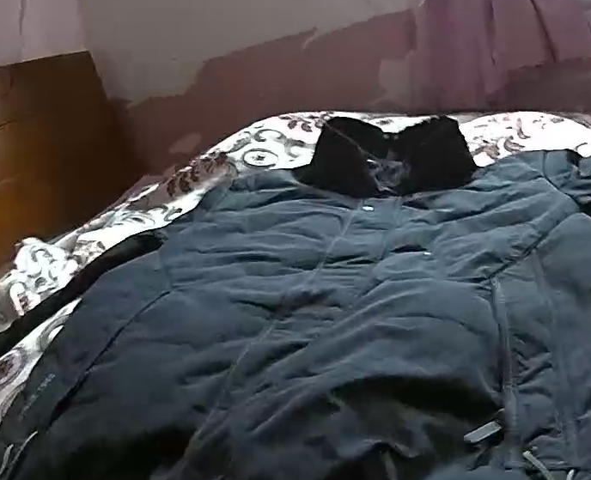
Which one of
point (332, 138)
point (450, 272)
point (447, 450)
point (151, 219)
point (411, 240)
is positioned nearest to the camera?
point (447, 450)

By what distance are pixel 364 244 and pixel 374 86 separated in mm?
1040

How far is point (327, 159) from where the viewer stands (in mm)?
745

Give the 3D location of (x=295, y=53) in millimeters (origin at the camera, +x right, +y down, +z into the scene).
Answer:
(-13, -560, 1501)

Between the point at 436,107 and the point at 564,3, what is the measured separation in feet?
1.563

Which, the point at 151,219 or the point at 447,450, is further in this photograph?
the point at 151,219

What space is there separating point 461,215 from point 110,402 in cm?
39.5

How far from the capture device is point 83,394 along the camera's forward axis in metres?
0.358

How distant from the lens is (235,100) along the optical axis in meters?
1.601

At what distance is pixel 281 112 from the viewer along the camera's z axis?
1.579 metres

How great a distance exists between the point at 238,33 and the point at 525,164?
1.163 m

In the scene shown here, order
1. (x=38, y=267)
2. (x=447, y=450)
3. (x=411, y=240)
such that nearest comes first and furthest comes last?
(x=447, y=450) < (x=411, y=240) < (x=38, y=267)

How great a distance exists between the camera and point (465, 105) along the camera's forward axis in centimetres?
134.4

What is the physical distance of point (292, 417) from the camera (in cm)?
25.2

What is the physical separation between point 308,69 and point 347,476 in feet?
4.682

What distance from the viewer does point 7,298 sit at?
0.743 m

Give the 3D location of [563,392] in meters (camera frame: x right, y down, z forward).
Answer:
(0.150, 0.082, 0.258)

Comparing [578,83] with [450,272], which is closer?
[450,272]

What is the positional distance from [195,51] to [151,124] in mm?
289

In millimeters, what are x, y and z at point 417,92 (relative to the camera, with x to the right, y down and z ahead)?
(330, -433, 1434)

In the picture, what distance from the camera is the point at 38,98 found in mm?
1329

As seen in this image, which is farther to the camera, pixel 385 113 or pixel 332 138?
pixel 385 113

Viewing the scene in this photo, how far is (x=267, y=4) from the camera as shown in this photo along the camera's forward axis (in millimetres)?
1470
